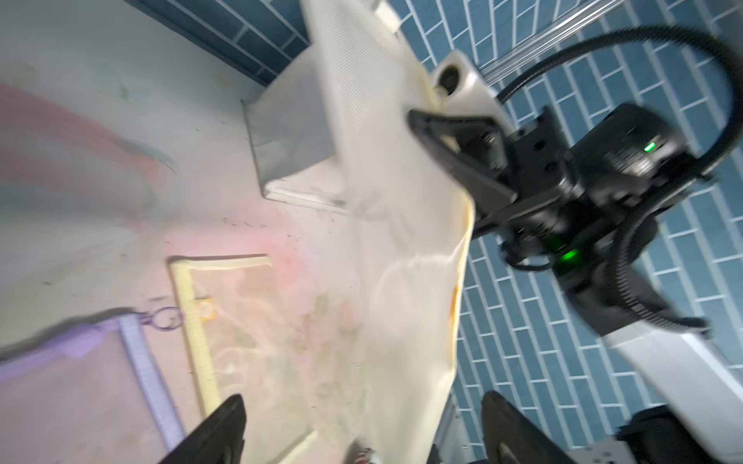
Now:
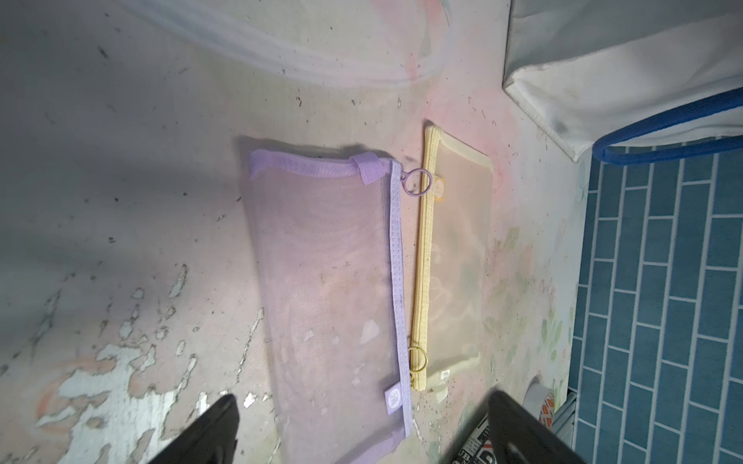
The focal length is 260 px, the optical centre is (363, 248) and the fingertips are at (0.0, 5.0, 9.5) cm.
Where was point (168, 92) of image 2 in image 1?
out of view
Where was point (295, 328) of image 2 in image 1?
out of view
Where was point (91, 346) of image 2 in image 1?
out of view
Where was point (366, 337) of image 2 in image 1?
out of view
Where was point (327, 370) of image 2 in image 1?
out of view
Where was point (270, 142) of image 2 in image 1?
out of view
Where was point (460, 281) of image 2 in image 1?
[269, 372]
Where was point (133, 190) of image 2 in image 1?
out of view
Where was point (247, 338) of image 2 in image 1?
out of view
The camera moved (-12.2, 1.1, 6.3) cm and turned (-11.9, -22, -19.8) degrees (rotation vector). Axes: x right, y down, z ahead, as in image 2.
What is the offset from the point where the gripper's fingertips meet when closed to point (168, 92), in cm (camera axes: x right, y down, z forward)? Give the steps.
In image 1: out of view, so can't triangulate
Depth by eye ≈ 12.2 cm
Right of the camera ≈ -9.2 cm
Down from the camera ≈ -6.9 cm
Offset = (right, down, depth) − fingertips = (-9.2, -6.9, 12.2) − (0.0, 5.0, 9.5) = (-9.2, -11.9, 2.7) cm
Between the fingers? no
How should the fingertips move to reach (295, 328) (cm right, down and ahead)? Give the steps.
In image 1: out of view, so can't triangulate
Depth by eye ≈ 17.1 cm
Right of the camera ≈ -4.5 cm
Down from the camera ≈ 4.9 cm
Offset = (right, down, depth) − fingertips = (-4.5, 4.9, 17.1) − (0.0, 5.0, 9.5) = (-4.5, -0.1, 7.6) cm
Between the fingers? no
